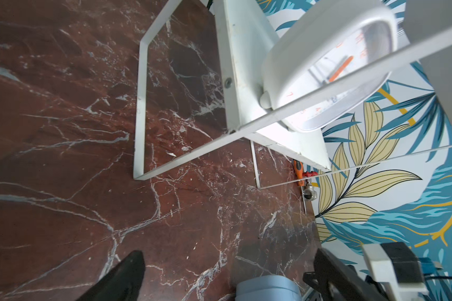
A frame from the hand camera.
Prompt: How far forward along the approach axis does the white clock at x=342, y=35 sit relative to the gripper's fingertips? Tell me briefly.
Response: Still 6.4 centimetres.

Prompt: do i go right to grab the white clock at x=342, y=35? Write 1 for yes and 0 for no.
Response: 1

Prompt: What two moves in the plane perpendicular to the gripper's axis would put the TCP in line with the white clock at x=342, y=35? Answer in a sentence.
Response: The gripper should go 6.8 centimetres to the right and 10.1 centimetres up.

